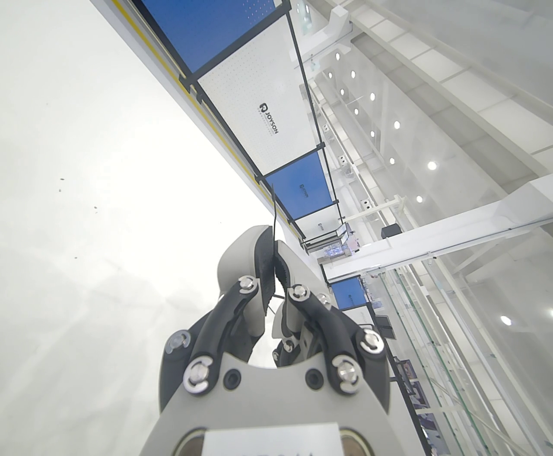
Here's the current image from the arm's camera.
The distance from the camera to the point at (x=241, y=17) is 146.1 cm.
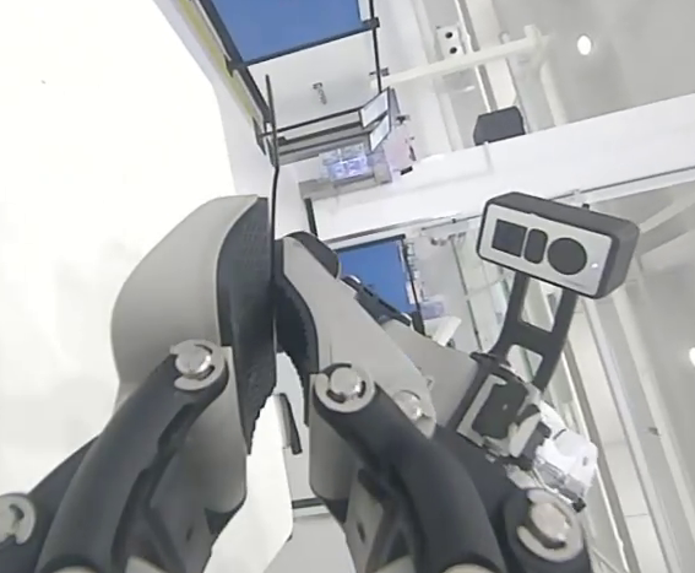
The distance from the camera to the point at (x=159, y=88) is 51.7 cm.
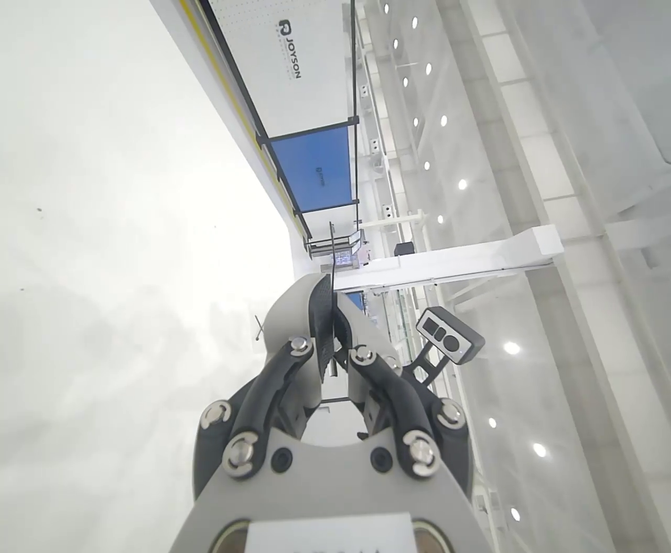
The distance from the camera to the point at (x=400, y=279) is 388.7 cm.
